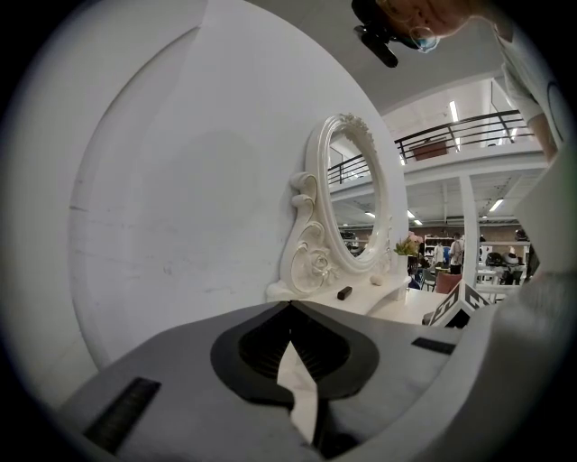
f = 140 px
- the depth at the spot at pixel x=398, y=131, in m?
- Depth: 3.547 m.
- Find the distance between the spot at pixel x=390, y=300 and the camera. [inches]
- I'd estimate 19.7 in.
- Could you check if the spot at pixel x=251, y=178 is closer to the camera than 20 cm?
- nope
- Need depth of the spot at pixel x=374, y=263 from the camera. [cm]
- It's about 52.5 cm away.
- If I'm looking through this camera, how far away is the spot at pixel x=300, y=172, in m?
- The camera is 0.355 m from the spot at pixel x=300, y=172.
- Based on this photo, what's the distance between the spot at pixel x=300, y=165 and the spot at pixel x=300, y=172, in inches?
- That's roughly 1.9 in.
